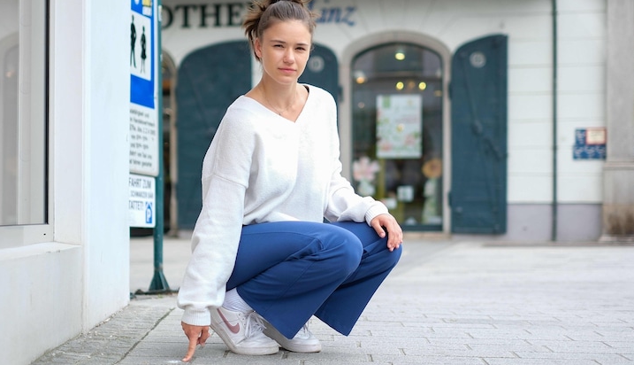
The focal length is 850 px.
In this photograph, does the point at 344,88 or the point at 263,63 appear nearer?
the point at 263,63

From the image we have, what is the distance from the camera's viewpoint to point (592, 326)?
4.77 metres

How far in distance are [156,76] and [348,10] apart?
9171 millimetres

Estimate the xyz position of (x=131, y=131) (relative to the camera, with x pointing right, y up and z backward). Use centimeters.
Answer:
(-120, 33, -545)

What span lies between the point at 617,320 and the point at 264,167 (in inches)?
108

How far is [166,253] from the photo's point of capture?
38.4 ft

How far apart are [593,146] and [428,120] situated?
278 centimetres

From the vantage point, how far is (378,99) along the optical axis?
14834 millimetres

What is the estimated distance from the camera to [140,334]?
4.13 metres

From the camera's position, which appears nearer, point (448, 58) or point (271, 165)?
point (271, 165)

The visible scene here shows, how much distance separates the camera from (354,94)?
14893mm

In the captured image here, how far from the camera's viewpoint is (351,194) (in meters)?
3.75

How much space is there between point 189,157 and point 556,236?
6.44 metres

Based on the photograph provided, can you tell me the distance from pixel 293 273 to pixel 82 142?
1292 millimetres

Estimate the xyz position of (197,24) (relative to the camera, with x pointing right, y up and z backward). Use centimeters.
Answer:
(-211, 279, -1494)

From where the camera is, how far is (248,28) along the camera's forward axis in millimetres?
3616

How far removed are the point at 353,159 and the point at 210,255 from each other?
458 inches

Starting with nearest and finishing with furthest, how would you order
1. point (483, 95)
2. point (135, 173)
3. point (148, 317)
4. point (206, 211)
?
point (206, 211) < point (148, 317) < point (135, 173) < point (483, 95)

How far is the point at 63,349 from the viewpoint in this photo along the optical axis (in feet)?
11.8

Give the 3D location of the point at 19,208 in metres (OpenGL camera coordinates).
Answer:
(-1.31, -0.11, -3.72)

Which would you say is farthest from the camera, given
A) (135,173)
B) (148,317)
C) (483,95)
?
(483,95)

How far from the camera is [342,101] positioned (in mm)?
14679

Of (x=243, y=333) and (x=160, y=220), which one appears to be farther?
(x=160, y=220)
